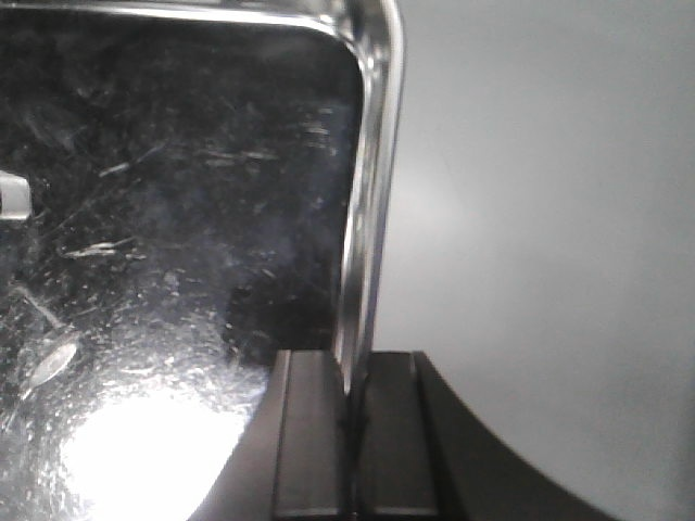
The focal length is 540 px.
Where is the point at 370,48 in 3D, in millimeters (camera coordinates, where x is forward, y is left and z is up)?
(153, -7, 55)

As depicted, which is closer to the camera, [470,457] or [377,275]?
[470,457]

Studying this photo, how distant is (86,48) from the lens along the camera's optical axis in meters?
0.155

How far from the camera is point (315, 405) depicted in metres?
0.093

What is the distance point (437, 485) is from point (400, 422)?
0.014 m

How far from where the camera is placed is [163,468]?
0.478 feet

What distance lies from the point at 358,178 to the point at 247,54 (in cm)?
4.8

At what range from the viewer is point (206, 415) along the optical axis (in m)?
0.148

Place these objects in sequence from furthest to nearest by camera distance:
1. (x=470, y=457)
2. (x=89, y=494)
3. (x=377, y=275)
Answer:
(x=377, y=275) → (x=89, y=494) → (x=470, y=457)

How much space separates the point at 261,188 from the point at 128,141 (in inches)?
1.59

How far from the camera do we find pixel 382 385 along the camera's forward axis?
0.100 m

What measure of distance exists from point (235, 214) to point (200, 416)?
57mm

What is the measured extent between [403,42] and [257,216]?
196mm

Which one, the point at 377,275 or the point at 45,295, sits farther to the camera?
the point at 377,275

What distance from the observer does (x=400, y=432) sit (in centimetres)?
8.9

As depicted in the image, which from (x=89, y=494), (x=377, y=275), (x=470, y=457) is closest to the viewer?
(x=470, y=457)

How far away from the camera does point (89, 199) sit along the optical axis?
154 millimetres

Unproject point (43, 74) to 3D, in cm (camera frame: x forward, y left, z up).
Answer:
(15.5, 8.6, 4.8)

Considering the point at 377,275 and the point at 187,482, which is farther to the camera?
the point at 377,275

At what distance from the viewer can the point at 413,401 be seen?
0.096 meters

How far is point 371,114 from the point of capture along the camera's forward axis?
0.153 metres

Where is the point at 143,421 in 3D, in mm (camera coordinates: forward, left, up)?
(148, 55, -49)

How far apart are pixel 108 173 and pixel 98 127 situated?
14 millimetres
